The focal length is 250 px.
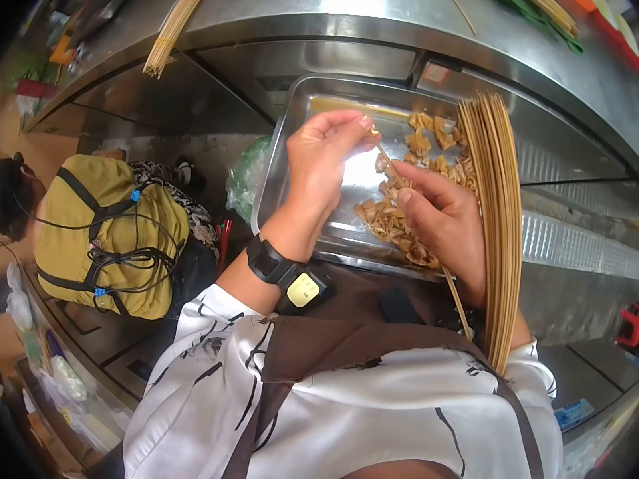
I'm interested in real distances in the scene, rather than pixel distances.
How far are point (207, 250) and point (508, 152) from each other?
68.3 centimetres

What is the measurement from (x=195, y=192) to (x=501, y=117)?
3.564ft

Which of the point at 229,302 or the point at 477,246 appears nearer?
the point at 477,246

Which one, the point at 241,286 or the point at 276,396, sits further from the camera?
the point at 241,286

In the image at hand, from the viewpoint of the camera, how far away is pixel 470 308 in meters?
0.229

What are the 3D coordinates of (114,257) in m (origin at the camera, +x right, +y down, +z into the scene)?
(-0.411, 0.039, 0.364)

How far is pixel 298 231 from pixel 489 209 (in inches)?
7.16

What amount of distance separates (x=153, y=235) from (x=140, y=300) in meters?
0.177

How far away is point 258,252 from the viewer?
24.4cm

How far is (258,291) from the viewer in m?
0.261

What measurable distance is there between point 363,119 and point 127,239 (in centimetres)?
53.1

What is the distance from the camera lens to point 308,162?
0.749 feet

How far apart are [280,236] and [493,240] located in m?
0.205

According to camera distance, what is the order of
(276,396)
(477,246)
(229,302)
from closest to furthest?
(276,396)
(477,246)
(229,302)

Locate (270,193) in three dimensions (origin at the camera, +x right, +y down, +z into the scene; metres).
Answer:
(-0.071, -0.066, 0.348)

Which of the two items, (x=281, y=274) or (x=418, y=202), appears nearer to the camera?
(x=418, y=202)

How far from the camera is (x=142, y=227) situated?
472 millimetres

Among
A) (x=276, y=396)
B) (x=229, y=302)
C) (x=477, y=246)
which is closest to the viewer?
(x=276, y=396)

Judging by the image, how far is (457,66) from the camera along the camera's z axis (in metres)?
0.224

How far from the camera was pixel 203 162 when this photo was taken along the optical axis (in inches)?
40.61

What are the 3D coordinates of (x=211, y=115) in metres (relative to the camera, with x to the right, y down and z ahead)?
(-0.527, -0.588, 0.988)

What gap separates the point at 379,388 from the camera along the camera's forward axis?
5.43 inches

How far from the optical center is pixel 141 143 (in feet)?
3.533
